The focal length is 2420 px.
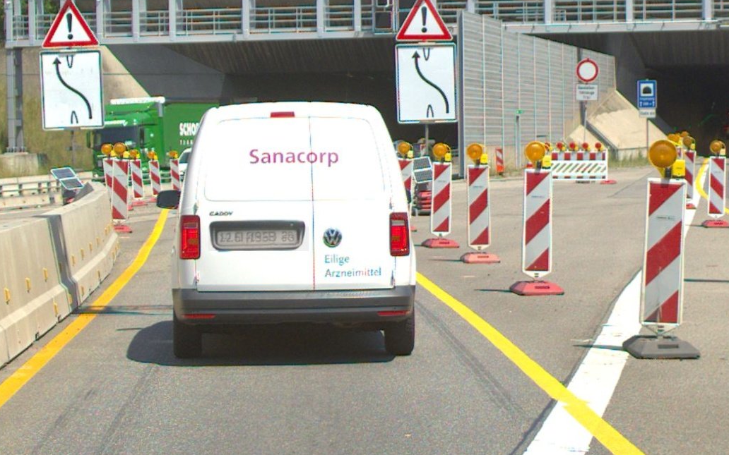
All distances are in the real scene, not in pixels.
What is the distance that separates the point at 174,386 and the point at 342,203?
180 cm

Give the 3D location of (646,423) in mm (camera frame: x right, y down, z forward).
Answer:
(1538, 1061, 13190)

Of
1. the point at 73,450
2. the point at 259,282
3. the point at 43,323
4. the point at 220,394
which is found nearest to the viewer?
the point at 73,450

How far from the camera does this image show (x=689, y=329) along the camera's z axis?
768 inches

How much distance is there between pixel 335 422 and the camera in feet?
43.7

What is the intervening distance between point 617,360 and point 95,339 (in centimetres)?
454

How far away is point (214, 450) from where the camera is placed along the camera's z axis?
40.2 feet

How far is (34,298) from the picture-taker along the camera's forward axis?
18.0 metres

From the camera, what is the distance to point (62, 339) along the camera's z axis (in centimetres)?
1919

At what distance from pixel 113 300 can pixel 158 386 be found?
8.27 meters

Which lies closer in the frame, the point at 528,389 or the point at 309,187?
the point at 528,389

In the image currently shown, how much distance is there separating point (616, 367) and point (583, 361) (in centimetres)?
53

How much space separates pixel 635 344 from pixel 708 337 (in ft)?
2.85

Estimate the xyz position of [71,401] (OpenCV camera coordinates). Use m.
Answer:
(-1.75, 1.03, 14.47)

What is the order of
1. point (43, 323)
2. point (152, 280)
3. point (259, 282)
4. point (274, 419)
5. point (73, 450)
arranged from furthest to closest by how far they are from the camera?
point (152, 280) > point (43, 323) > point (259, 282) > point (274, 419) > point (73, 450)

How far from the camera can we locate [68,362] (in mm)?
17165

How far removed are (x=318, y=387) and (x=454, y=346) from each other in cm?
313

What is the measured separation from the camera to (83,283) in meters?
22.0

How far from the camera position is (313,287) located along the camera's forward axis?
53.9ft

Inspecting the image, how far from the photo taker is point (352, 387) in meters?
15.5

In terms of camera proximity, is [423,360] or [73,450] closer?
[73,450]

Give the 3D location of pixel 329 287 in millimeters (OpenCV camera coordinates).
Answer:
(-235, 405, 16425)
